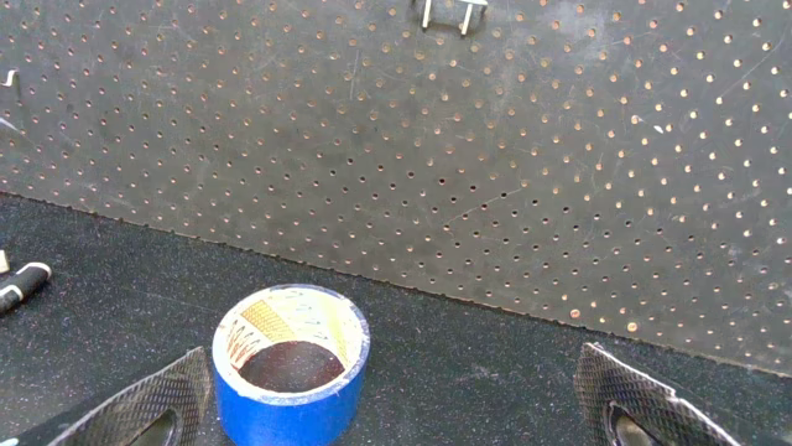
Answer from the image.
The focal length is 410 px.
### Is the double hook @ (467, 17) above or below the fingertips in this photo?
Above

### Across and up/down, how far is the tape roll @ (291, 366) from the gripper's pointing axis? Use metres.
Left: 0.073 metres; down: 0.141 metres

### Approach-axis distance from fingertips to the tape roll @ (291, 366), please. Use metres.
0.124 metres

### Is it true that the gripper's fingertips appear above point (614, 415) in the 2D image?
Yes

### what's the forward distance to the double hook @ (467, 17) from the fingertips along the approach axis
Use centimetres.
24.4 centimetres

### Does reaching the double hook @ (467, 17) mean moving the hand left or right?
Right

